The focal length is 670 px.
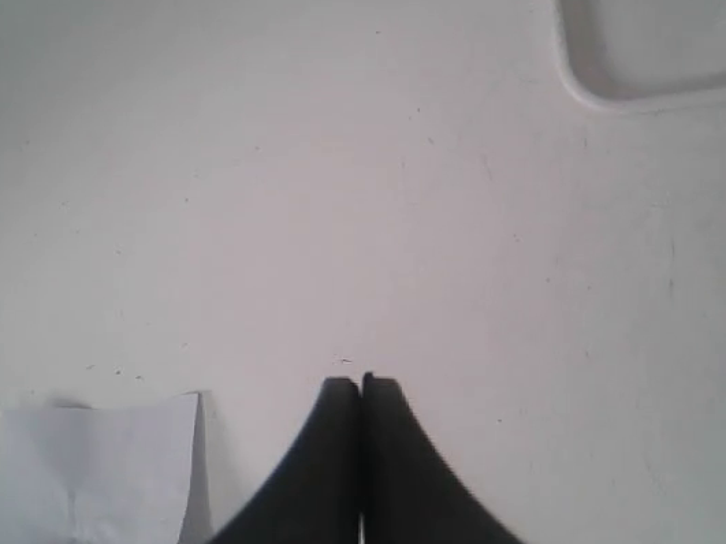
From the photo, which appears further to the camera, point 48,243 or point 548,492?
point 48,243

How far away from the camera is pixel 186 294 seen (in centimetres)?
35.9

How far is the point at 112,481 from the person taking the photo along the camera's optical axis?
0.338 m

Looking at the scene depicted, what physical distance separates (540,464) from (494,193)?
0.130 metres

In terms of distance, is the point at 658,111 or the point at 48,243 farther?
the point at 48,243

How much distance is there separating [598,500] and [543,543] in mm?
30

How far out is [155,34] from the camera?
39.7cm

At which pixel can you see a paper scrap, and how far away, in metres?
(96, 495), 0.337 metres

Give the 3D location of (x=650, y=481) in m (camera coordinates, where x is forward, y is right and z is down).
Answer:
(0.302, 0.125, 0.091)

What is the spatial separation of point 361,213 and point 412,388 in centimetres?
9.3

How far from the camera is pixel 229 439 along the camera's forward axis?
33.8cm

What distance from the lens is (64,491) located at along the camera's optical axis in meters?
0.339

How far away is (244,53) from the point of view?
0.383 meters

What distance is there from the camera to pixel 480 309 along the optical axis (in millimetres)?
329

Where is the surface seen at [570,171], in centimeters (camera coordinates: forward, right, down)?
(33.5, 10.3, -5.0)

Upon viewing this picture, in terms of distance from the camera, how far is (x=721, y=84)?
328 mm

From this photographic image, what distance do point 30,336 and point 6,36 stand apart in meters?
0.193
